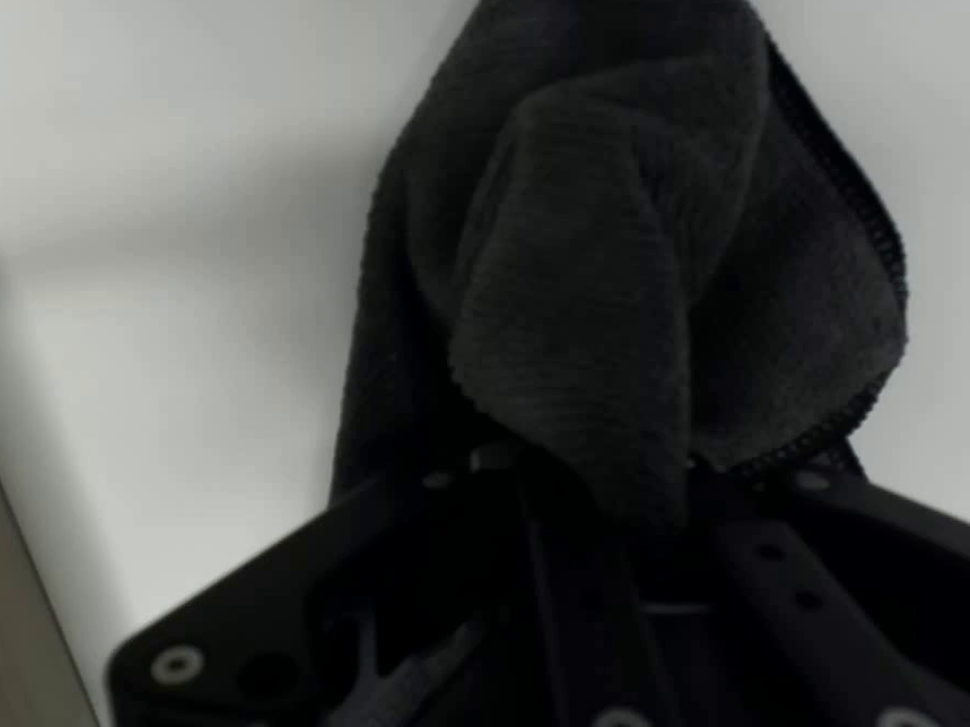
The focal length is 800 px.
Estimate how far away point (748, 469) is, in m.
0.138
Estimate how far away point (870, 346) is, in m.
0.137
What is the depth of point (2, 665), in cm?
14.9
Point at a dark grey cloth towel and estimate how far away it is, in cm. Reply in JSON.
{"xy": [632, 287], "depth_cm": 11.4}
